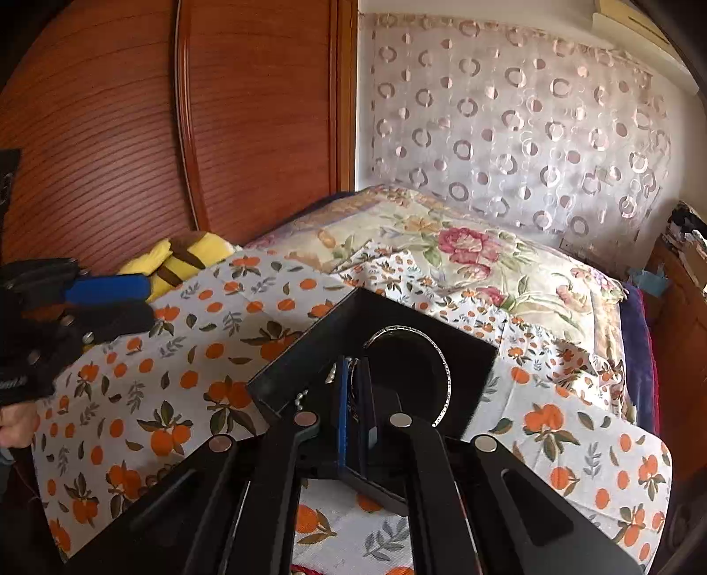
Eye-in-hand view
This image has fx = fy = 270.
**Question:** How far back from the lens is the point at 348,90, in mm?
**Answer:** 1650 mm

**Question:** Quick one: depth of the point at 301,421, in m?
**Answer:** 0.077 m

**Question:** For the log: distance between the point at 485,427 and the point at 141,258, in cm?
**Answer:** 63.1 cm

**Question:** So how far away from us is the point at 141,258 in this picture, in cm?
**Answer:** 43.8 cm

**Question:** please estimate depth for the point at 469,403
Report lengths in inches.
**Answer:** 6.1 in

